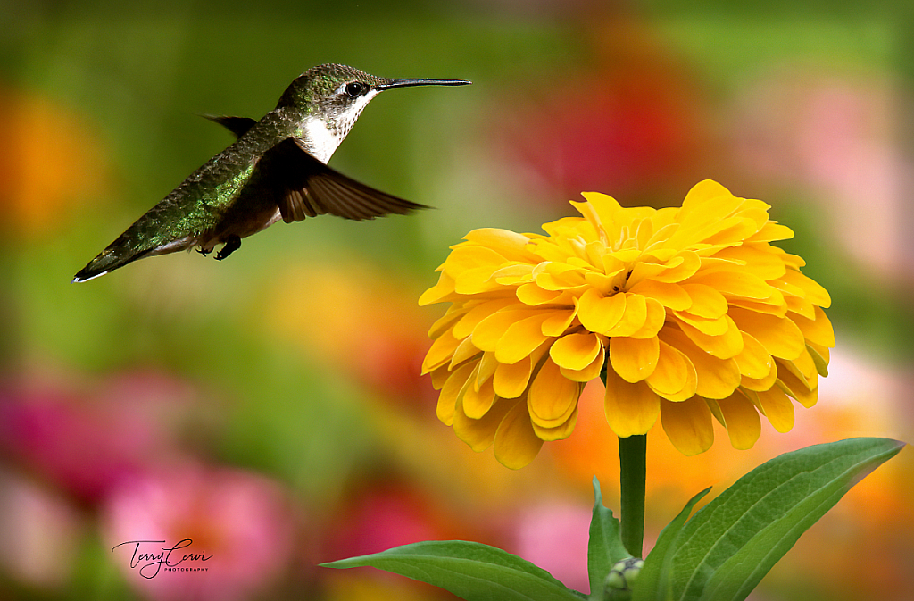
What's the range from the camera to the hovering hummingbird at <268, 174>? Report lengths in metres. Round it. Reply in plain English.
Roughly 0.22 m.

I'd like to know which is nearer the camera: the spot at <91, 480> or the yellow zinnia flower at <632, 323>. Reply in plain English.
The yellow zinnia flower at <632, 323>, it seems.

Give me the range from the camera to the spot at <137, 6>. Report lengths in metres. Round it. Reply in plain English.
The depth is 0.31 m.

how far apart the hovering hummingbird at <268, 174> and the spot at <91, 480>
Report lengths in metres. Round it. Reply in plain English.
approx 0.13 m

